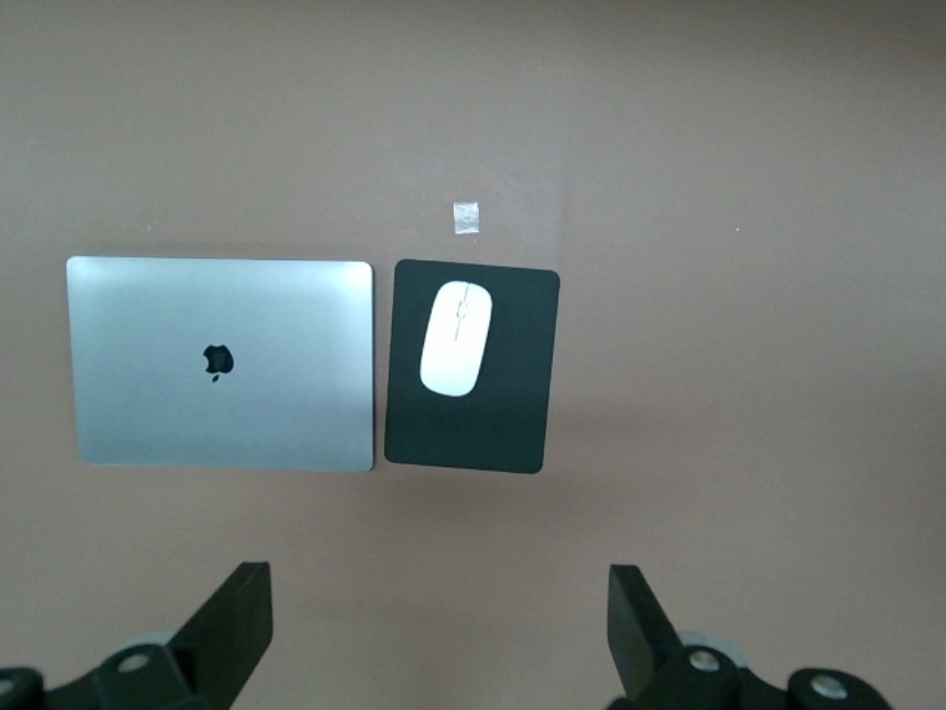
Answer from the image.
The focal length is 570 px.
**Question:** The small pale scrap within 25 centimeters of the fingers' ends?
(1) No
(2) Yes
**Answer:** 1

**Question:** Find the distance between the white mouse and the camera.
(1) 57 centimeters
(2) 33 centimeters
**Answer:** 1

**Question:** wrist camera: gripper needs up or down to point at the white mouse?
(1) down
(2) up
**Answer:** 2

